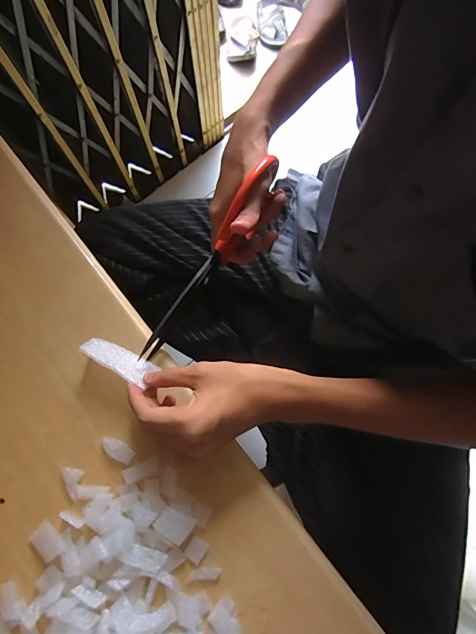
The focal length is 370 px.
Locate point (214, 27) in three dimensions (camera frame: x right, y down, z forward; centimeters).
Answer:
(-5.8, -71.7, 93.8)

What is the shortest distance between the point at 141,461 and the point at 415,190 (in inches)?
12.46

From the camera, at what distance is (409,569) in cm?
44.2

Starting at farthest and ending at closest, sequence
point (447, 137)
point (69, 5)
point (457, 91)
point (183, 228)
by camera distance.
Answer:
point (69, 5) → point (183, 228) → point (447, 137) → point (457, 91)

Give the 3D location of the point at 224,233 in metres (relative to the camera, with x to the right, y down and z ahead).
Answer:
(-0.013, -0.076, 0.343)

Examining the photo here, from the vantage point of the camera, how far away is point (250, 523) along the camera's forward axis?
1.078 feet

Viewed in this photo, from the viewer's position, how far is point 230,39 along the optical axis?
1.429 metres

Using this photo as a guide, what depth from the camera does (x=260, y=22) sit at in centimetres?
139.9

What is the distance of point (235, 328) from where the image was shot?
1.824 ft

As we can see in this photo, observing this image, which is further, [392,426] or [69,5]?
[69,5]

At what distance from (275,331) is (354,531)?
27.4 cm

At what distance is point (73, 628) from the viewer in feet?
0.963

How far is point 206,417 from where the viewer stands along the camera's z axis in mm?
286

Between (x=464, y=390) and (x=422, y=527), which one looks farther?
(x=422, y=527)

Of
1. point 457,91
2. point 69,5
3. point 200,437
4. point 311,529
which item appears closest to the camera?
point 457,91

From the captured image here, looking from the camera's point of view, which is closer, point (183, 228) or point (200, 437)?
point (200, 437)

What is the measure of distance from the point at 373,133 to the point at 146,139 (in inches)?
38.77

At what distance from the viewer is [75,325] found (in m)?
0.373

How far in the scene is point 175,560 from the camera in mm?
317

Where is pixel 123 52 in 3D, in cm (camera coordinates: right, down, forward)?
(-25.3, -58.5, 83.7)

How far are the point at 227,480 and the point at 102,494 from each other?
0.367 ft

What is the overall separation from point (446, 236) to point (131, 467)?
12.54 inches

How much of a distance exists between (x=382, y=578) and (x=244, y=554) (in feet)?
0.759
